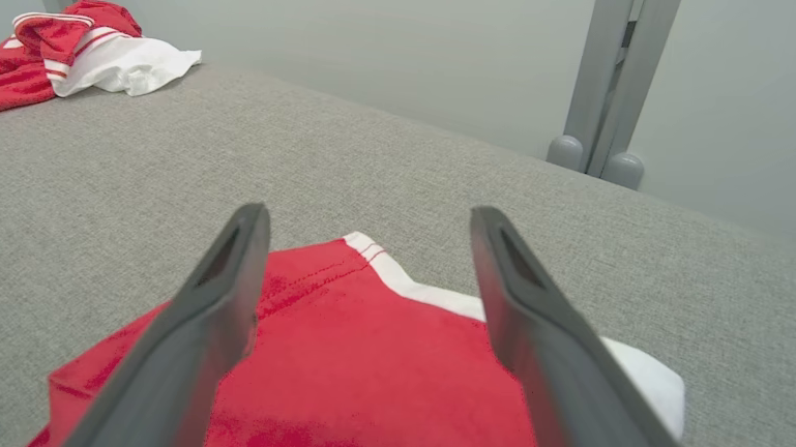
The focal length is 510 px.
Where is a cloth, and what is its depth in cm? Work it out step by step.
Position in the image: (77, 49)
Endpoints: (37, 12), (47, 99)
Size in pixels = √((47 − 37)² + (99 − 12)²) = 88 px
Physical size ≈ 7.4 cm
Depth = focal length × physical size / size in pixels = 510 × 7.4 / 88 = 42.9 cm
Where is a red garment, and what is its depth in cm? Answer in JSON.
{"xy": [31, 59], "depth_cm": 45.4}
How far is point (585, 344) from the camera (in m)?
0.07
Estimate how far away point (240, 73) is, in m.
0.52
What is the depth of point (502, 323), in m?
0.08
